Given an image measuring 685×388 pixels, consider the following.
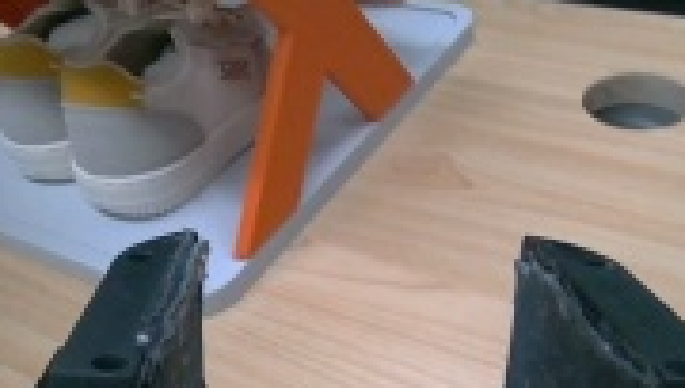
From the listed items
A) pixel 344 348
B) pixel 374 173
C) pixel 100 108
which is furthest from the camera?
pixel 374 173

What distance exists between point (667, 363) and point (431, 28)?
16.13 inches

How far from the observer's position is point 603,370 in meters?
0.082

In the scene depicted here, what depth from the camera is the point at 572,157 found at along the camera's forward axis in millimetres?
377

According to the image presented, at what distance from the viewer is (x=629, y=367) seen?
0.253 feet

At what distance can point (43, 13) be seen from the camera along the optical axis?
0.413 metres

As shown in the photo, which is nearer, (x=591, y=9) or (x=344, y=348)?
(x=344, y=348)

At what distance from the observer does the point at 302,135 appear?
0.343 meters

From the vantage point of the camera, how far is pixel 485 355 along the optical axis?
0.965ft

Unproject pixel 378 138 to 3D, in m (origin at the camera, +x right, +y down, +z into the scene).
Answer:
(0.016, -0.025, 0.401)

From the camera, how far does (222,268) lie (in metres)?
0.330

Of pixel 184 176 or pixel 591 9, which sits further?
pixel 591 9

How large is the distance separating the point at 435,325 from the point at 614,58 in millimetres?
203

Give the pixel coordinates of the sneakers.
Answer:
(135, 85)

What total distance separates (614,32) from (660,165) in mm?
118

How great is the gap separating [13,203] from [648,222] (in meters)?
0.287

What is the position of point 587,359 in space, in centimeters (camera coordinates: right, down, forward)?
(2.5, 1.7, 8.5)

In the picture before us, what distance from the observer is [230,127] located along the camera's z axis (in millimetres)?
378
